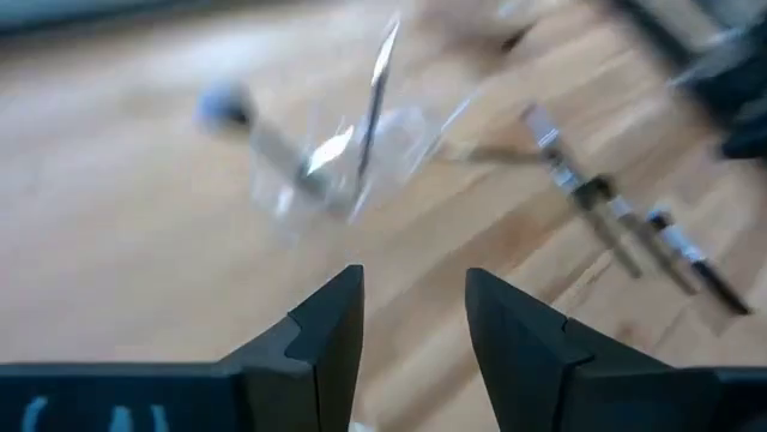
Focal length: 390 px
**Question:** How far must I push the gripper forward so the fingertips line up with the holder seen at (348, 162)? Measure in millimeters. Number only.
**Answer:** 248

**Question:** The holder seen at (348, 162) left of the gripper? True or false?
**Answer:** true

